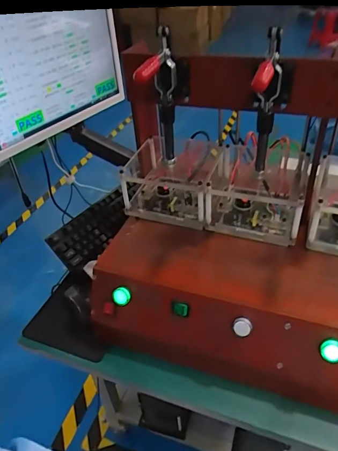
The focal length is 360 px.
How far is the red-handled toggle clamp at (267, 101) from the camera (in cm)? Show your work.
Opposite edges: (281, 28), (255, 165)
Real span: about 18.9 cm
Span in pixels = sqrt((281 - 255)^2 + (165 - 28)^2) = 139 px
Depth = focal length * real span / span in pixels = 360 * 18.9 / 139 = 48.9 cm
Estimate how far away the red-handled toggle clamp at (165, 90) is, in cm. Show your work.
Opposite edges: (167, 25), (167, 163)
Real span: about 20.7 cm
Span in pixels = 163 - 25 = 138 px
Depth = focal length * real span / span in pixels = 360 * 20.7 / 138 = 54.0 cm
